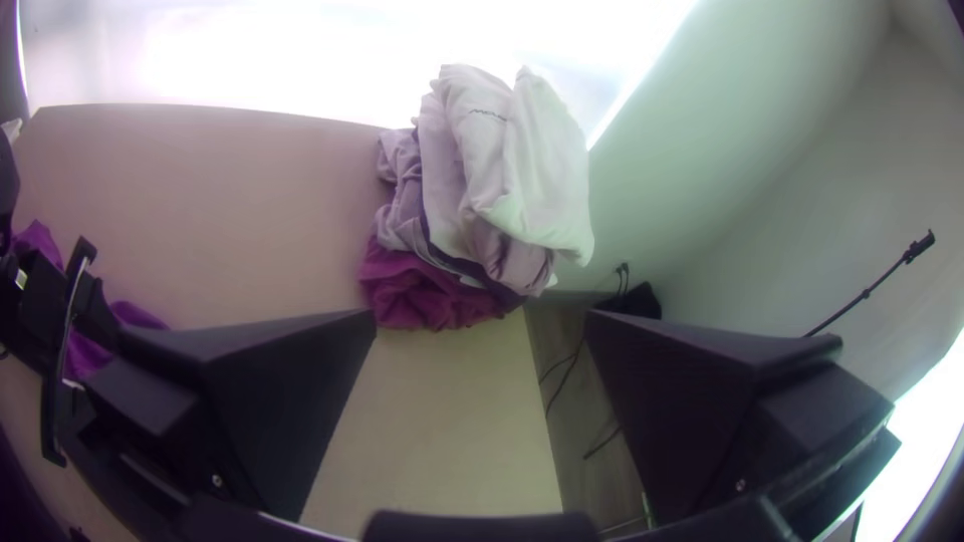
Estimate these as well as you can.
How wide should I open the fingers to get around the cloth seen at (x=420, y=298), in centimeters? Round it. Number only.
8
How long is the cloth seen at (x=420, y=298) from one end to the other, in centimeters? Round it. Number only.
15
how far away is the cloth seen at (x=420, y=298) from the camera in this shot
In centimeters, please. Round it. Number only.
38
